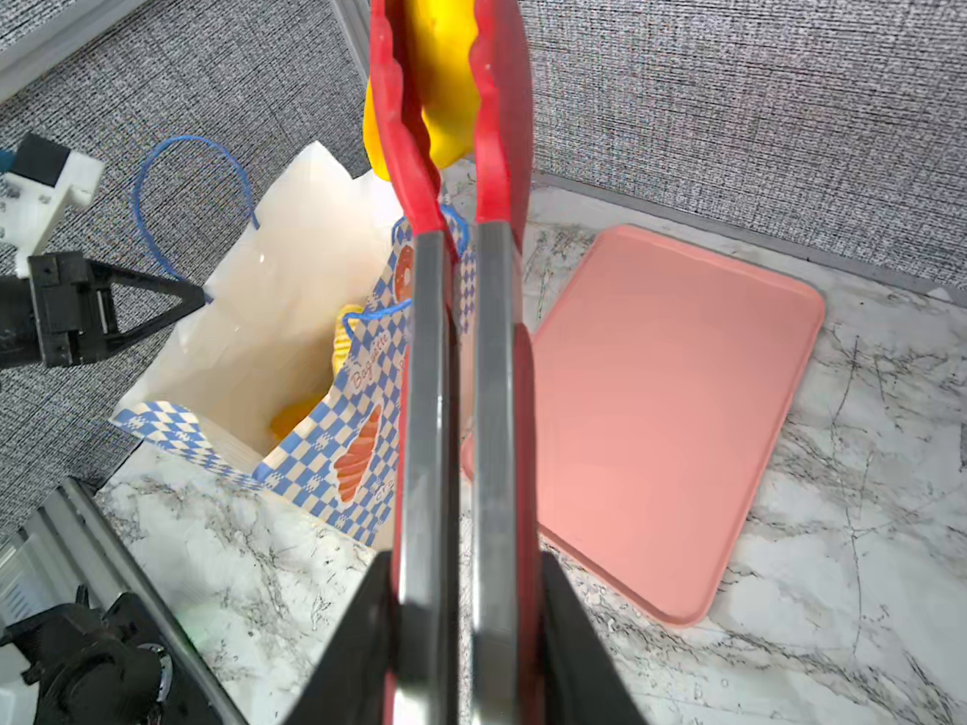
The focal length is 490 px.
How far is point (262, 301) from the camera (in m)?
0.456
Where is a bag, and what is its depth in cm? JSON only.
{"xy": [245, 357], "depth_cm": 45.1}
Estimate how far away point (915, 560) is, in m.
0.414
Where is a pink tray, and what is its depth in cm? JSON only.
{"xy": [675, 339], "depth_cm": 57.1}
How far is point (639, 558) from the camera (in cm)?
46.0
